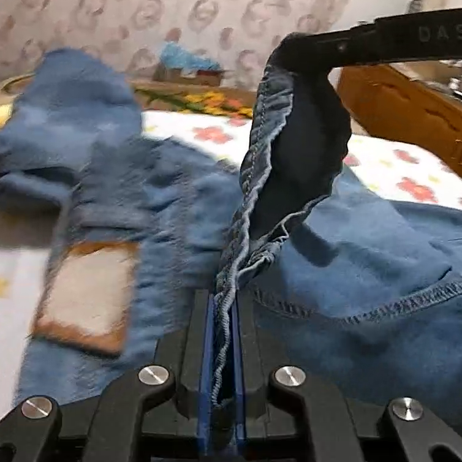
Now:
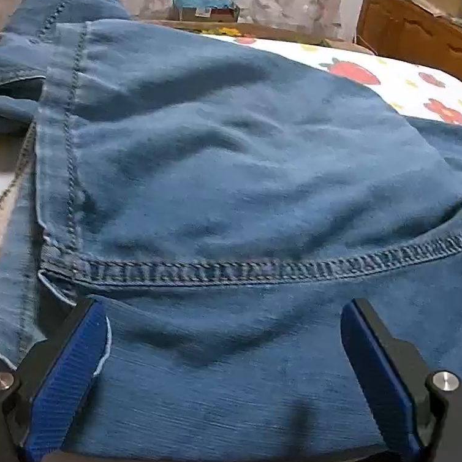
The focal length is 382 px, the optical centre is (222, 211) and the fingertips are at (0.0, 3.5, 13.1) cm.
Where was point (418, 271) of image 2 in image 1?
[395, 326]
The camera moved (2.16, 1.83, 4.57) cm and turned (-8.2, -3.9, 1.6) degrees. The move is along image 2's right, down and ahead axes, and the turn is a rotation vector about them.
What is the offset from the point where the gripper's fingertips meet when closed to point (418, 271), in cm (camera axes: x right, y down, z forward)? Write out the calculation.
Match in image 1: (395, 326)
Lens distortion: too large to triangulate
Depth ≈ 16.6 cm
Right of the camera ≈ 9.5 cm
Down from the camera ≈ 2.9 cm
Offset = (right, down, depth) − fingertips = (9.5, 2.9, 16.6) − (0.0, 3.5, 13.1) = (9.5, -0.6, 3.5) cm
Between the fingers? no
